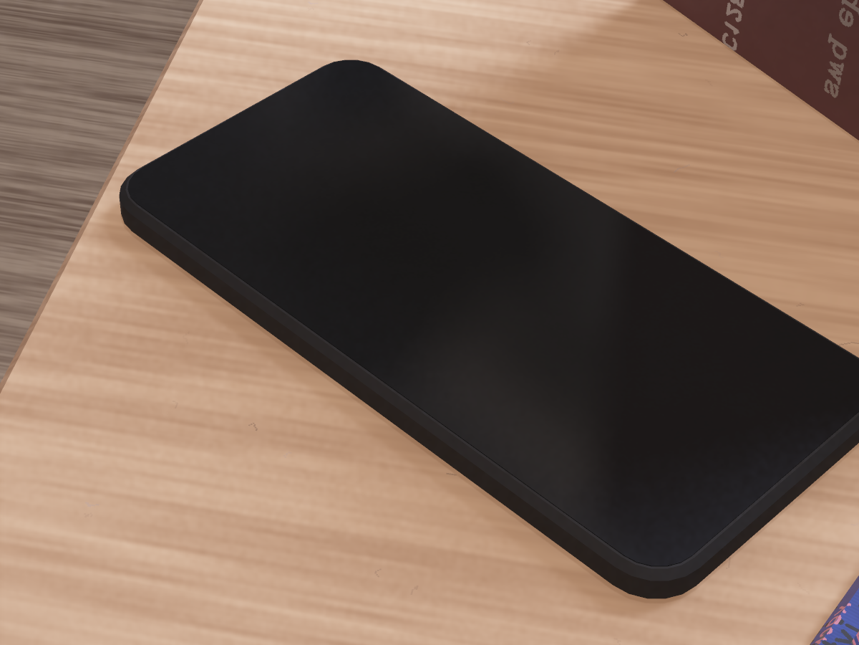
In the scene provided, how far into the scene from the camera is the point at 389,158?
0.421 m

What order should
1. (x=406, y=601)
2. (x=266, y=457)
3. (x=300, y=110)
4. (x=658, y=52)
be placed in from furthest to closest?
(x=658, y=52)
(x=300, y=110)
(x=266, y=457)
(x=406, y=601)

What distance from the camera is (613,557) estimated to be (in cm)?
34.1

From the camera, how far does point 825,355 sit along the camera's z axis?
37.9cm

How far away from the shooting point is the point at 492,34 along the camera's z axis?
471 millimetres

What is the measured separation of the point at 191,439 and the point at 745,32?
17.8cm

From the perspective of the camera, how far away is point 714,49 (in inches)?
18.45

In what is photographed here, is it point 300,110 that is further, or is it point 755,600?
point 300,110

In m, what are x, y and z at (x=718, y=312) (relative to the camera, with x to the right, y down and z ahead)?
(0.058, -0.002, 0.387)

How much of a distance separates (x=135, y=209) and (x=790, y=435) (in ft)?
0.477

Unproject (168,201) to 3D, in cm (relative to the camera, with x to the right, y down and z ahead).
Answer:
(-5.6, -2.6, 40.8)

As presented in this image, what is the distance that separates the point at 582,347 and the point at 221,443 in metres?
0.073

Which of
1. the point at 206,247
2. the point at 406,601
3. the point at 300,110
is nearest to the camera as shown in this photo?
the point at 406,601

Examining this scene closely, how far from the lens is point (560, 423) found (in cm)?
36.3

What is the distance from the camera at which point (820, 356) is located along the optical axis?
0.378 metres

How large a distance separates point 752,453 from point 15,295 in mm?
1130

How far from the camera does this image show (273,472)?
14.31 inches

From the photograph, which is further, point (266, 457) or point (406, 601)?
point (266, 457)

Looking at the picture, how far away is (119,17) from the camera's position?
1.693 m

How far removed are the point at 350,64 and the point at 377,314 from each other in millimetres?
86

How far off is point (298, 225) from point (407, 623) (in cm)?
10.1

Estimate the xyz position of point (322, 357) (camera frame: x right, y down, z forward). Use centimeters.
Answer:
(-2.1, 0.7, 37.9)

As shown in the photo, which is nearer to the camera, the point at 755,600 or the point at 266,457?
the point at 755,600
